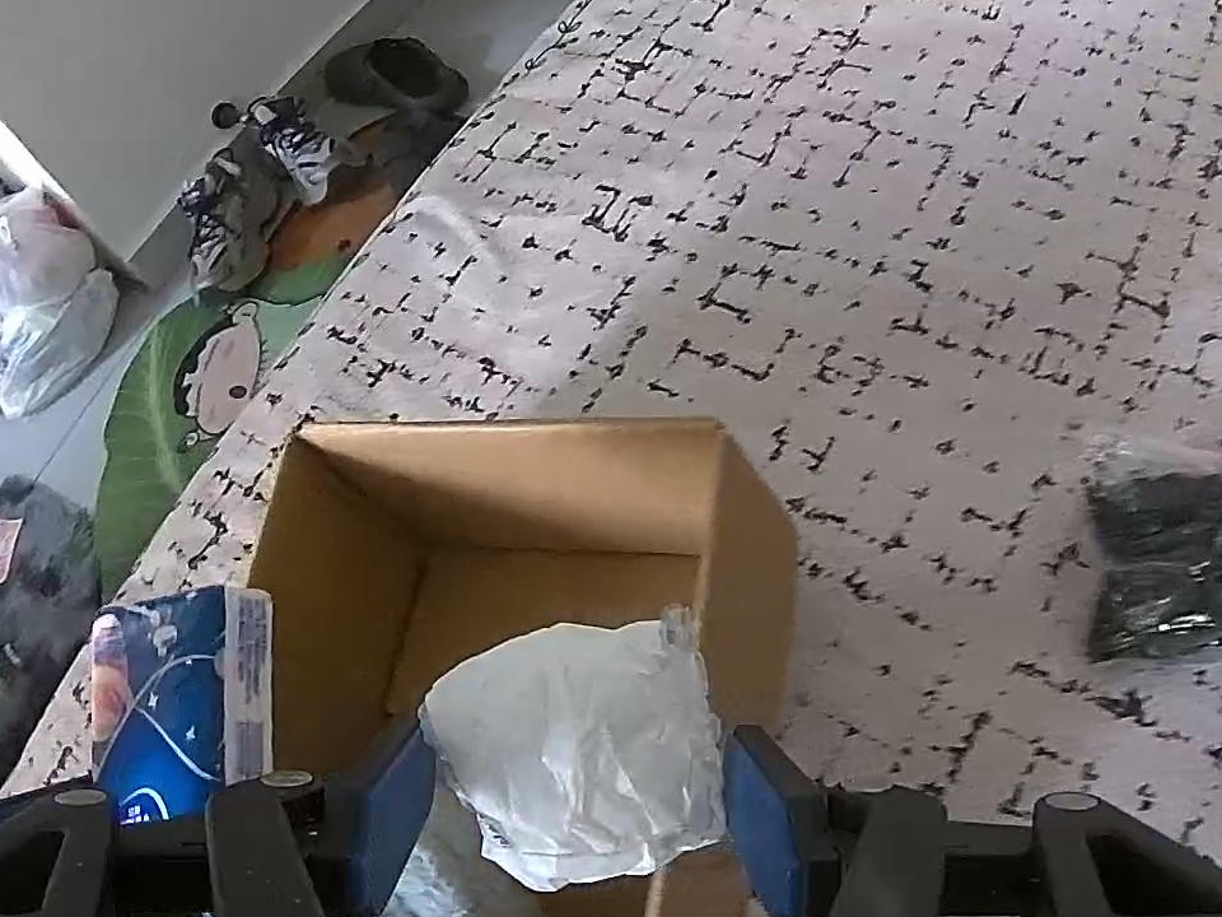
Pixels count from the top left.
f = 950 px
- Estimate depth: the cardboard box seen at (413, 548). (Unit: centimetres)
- 37.2 centimetres
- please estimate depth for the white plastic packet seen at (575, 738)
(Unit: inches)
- 5.2 inches
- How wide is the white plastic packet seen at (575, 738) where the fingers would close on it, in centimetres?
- 4.0 centimetres
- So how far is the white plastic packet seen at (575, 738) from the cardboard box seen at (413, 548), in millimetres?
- 250 millimetres
